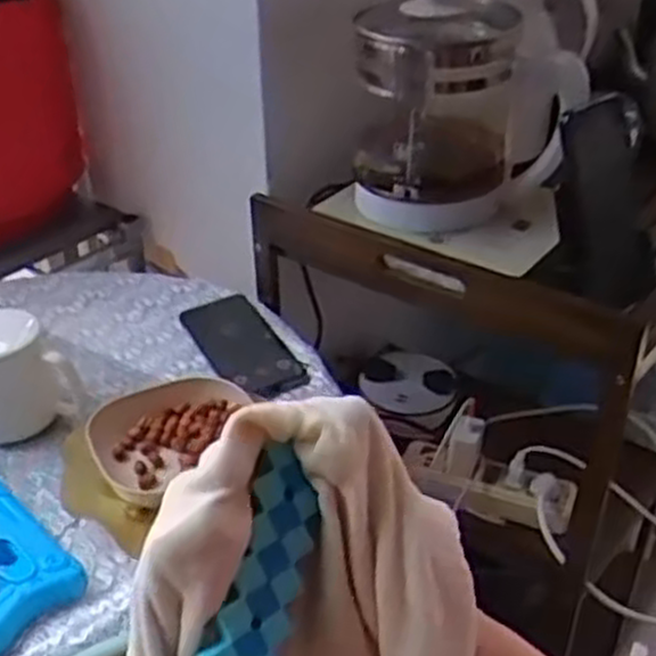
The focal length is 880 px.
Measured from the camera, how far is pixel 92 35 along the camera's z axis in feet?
3.848

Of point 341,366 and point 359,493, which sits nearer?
point 359,493

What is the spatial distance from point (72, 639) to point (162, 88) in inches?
32.24

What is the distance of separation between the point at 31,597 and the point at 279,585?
0.355 m

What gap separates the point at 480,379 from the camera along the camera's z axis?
109.5 centimetres

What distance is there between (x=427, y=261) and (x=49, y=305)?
43.5 centimetres

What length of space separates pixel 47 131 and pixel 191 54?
0.681 feet

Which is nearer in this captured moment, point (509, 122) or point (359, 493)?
point (359, 493)

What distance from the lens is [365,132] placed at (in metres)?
0.892

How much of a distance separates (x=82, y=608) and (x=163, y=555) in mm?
354

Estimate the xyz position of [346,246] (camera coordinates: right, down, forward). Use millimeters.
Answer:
(17, -76, 835)

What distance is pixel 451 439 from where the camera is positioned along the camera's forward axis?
93.0cm

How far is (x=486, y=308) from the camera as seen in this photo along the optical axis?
0.786 m

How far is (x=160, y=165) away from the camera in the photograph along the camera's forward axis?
4.456ft

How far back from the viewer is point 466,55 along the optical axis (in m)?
0.766

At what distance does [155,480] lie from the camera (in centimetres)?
71.7

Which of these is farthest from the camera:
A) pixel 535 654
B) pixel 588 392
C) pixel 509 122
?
pixel 588 392

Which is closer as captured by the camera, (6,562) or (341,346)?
(6,562)

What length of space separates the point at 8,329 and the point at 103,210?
45.5cm

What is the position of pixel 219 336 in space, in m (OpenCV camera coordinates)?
(-0.109, 0.009, 0.880)

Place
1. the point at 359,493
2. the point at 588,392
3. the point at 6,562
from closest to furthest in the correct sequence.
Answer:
1. the point at 359,493
2. the point at 6,562
3. the point at 588,392

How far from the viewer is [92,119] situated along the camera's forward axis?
129.4cm

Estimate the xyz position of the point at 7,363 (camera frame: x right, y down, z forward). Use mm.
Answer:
(-269, 30, 727)
